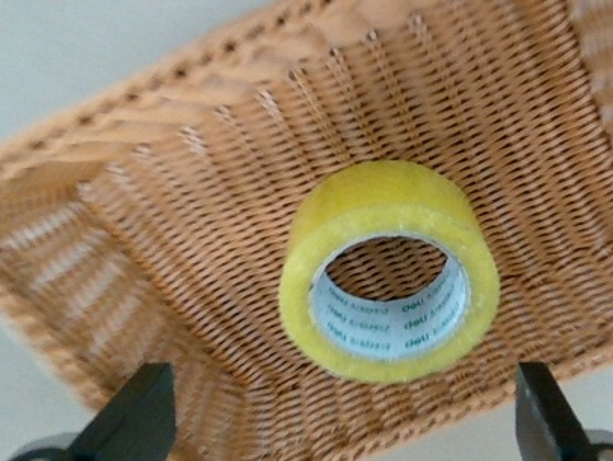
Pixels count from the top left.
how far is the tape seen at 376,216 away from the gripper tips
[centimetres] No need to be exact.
12
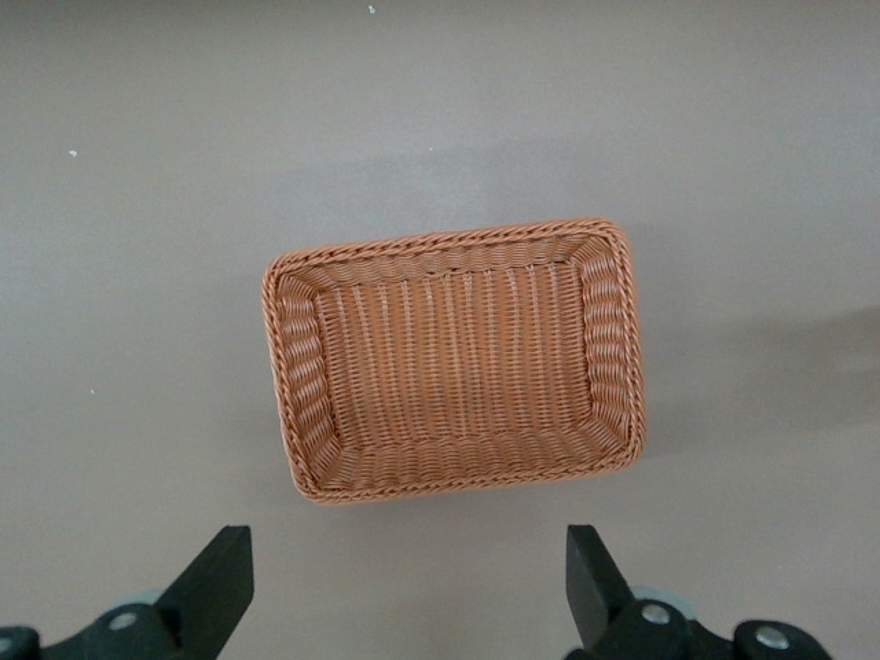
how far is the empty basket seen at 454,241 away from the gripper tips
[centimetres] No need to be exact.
35
